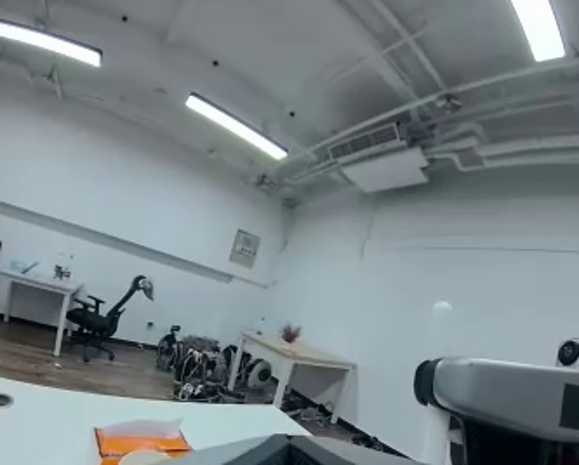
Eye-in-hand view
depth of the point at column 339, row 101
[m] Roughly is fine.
2.9

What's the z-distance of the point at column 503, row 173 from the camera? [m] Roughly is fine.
2.3

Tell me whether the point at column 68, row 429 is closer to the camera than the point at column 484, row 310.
yes

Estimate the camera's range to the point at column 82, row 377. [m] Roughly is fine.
1.8

